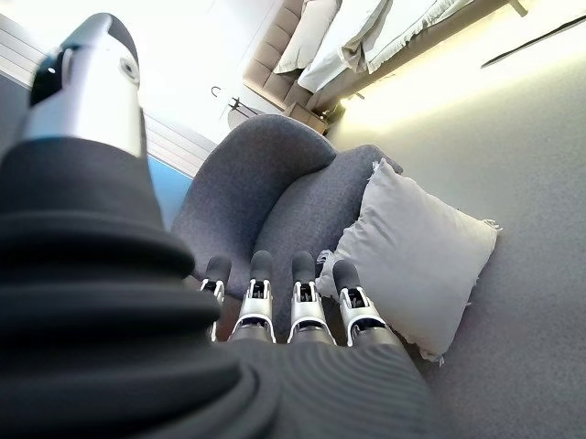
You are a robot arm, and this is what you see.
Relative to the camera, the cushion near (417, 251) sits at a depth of 27 in.
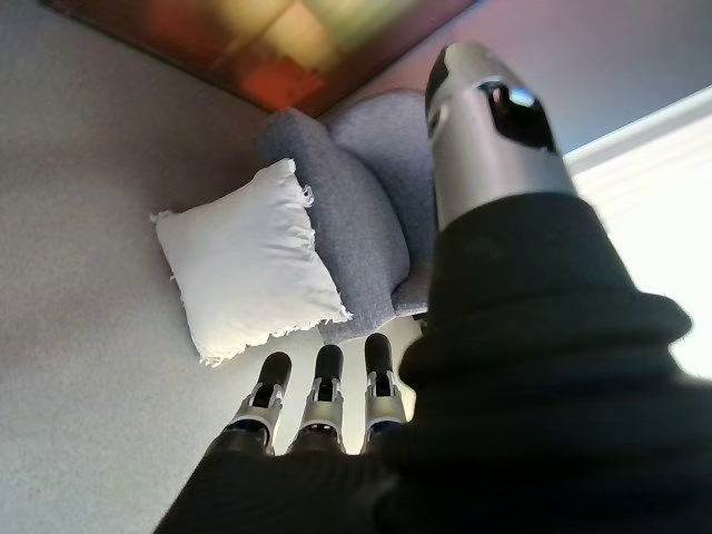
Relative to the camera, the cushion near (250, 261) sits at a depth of 28 in.
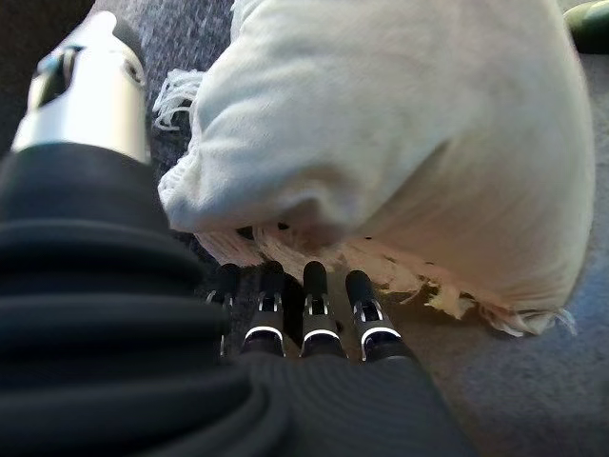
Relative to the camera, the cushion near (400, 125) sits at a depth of 6 in.
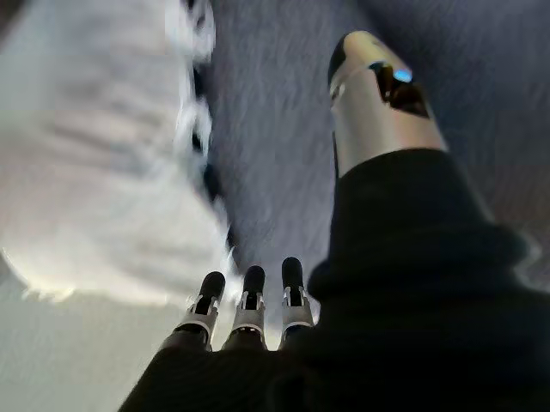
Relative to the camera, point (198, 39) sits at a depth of 10 in.
